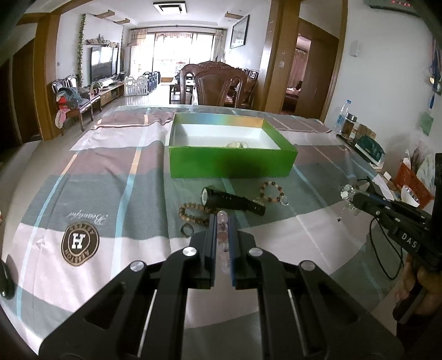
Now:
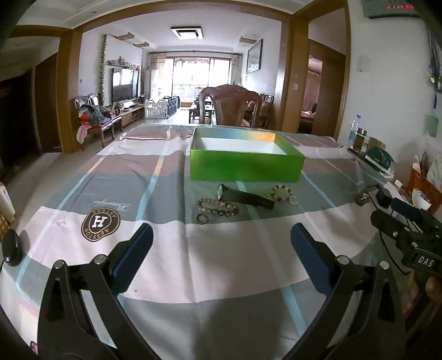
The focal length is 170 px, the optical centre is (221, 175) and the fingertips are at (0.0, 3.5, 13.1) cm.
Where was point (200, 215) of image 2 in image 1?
[184, 225]
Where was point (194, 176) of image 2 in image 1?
[174, 174]
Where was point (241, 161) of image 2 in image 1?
[227, 157]
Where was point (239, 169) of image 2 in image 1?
[225, 165]
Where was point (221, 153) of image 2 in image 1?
[205, 149]
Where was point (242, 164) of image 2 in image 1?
[228, 160]
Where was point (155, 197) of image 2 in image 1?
[134, 203]
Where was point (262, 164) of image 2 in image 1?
[250, 159]
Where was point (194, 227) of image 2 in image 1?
[179, 242]
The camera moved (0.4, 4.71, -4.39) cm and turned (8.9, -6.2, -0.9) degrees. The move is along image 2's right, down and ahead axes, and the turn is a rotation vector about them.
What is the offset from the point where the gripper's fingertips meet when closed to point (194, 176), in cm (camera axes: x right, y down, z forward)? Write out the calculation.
Same point in image 1: (174, 174)
Lens distortion: small
Without the rotation = (174, 174) rotated by (-8.9, 6.2, 0.9) degrees = (193, 200)
Parallax in y = 200 − 176 = 24 px
Pixels from centre = 200 − 175 = 25 px
Depth = (focal length × move down − pixels from centre × move ahead) ÷ parallax = (170 × 4.71 − 25 × (-4.39)) ÷ 24 = (800.7 − (-109.75)) ÷ 24 = 910.45 ÷ 24 = 37.9 cm
Right of the camera = (x − centre x) × depth ÷ focal length = (194 − 221) × 37.9 ÷ 170 = -6.0 cm
Down from the camera = (y − centre y) × depth ÷ focal length = (176 − 175) × 37.9 ÷ 170 = 0.2 cm
From the fingertips = (right, down, depth) − fingertips = (-6.0, 0.2, 37.9) − (0.0, 3.5, 13.1) = (-6.0, -3.3, 24.8) cm
Would the fingertips close on that exact spot? no
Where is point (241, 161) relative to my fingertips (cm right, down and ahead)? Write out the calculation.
Same point in image 1: (227, 157)
Lens distortion: small
Without the rotation = (227, 157) rotated by (-8.9, 6.2, 0.9) degrees = (246, 184)
Parallax in y = 184 − 161 = 23 px
Pixels from centre = 184 − 175 = 9 px
Depth = (focal length × move down − pixels from centre × move ahead) ÷ parallax = (170 × 4.71 − 9 × (-4.39)) ÷ 23 = (800.7 − (-39.51)) ÷ 23 = 840.21 ÷ 23 = 36.5 cm
Right of the camera = (x − centre x) × depth ÷ focal length = (241 − 221) × 36.5 ÷ 170 = 4.3 cm
Down from the camera = (y − centre y) × depth ÷ focal length = (161 − 175) × 36.5 ÷ 170 = -3.0 cm
From the fingertips = (right, down, depth) − fingertips = (4.3, -3.0, 36.5) − (0.0, 3.5, 13.1) = (4.3, -6.5, 23.4) cm
Would the fingertips close on that exact spot? no
